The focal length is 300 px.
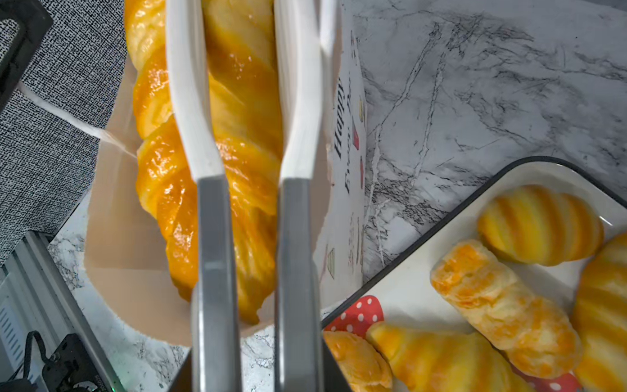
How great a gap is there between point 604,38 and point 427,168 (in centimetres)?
22.7

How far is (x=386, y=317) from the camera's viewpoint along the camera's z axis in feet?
1.14

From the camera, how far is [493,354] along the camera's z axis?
296 mm

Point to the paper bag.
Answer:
(346, 138)

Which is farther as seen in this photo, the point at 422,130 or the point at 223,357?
the point at 422,130

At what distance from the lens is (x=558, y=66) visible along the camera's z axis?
38.1 centimetres

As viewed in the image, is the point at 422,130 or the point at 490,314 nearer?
the point at 490,314

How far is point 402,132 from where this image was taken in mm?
398

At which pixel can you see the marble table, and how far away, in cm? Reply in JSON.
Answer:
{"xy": [499, 77], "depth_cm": 39.1}

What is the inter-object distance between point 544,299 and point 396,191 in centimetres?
15.4

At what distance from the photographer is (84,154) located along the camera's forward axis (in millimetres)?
500

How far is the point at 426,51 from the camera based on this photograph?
41.8 cm

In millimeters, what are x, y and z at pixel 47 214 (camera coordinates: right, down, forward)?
(-500, 34, 500)

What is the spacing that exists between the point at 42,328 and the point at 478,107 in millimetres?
689

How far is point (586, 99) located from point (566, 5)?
0.384 ft

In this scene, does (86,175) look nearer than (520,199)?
No

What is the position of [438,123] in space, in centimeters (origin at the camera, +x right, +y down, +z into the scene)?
(14.7, -8.3, 39.1)

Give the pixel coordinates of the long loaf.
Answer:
[241, 110]

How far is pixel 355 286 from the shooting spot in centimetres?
32.8

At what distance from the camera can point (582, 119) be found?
36.4 centimetres
